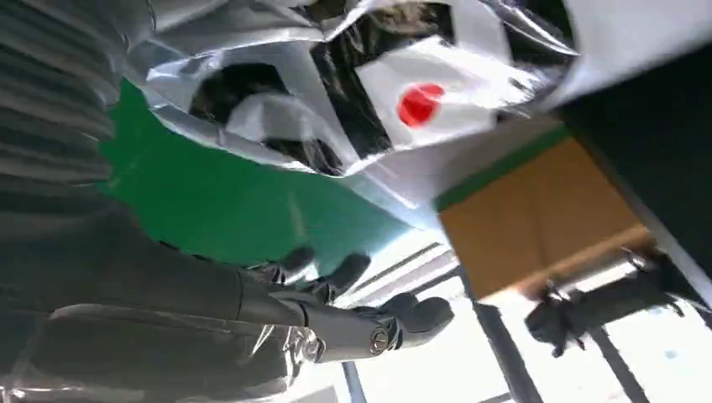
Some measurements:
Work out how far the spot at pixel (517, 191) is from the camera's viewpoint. 418 mm, roughly.
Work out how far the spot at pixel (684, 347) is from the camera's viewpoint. 2227 mm, roughly.
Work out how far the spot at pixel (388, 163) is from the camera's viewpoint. 287 mm, roughly.
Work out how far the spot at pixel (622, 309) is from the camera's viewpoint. 383 mm, roughly.
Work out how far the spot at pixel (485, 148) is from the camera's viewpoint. 315 mm, roughly.
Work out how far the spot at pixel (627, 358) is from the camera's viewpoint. 2346 mm, roughly.
